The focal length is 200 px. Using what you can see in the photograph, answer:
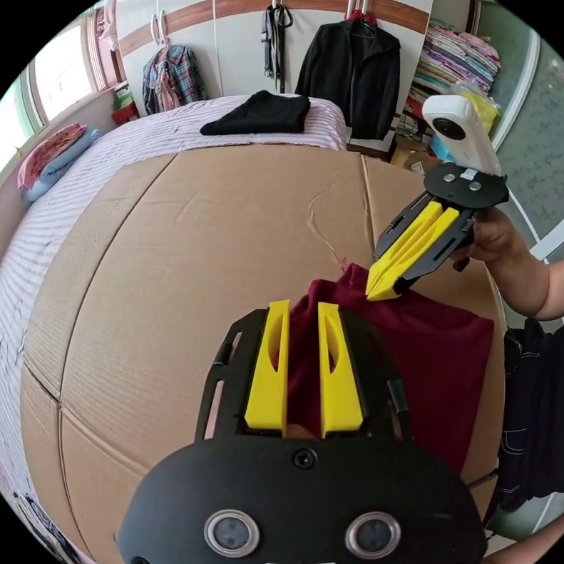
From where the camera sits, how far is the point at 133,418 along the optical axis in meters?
0.225

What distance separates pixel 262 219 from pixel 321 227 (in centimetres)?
11.9

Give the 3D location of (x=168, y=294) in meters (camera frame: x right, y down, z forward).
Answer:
(-0.202, 0.019, 0.329)

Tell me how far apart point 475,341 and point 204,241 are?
0.513 metres

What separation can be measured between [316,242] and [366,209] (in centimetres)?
15.9

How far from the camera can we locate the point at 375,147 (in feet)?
6.104

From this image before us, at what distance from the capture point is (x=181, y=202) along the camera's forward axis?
45.3 centimetres

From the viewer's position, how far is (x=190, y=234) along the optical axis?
1.296ft

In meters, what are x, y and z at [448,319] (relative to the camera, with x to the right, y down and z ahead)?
(0.256, 0.051, 0.239)

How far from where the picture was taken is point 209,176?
1.638ft

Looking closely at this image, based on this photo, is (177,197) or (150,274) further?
(177,197)

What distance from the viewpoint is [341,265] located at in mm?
335

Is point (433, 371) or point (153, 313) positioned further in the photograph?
point (153, 313)

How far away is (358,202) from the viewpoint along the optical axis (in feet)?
1.396

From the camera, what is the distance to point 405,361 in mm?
220

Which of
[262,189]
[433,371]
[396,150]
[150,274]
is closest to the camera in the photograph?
[433,371]

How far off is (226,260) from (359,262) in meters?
0.235

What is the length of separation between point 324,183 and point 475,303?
439 mm

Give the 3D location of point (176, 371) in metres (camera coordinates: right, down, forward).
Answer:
(-0.164, 0.130, 0.265)

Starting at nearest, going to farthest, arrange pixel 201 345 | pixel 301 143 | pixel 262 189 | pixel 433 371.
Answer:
pixel 433 371 < pixel 201 345 < pixel 262 189 < pixel 301 143

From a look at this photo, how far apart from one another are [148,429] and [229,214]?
42.6 centimetres

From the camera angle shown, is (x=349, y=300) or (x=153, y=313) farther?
(x=153, y=313)

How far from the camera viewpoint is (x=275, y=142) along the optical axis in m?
0.574
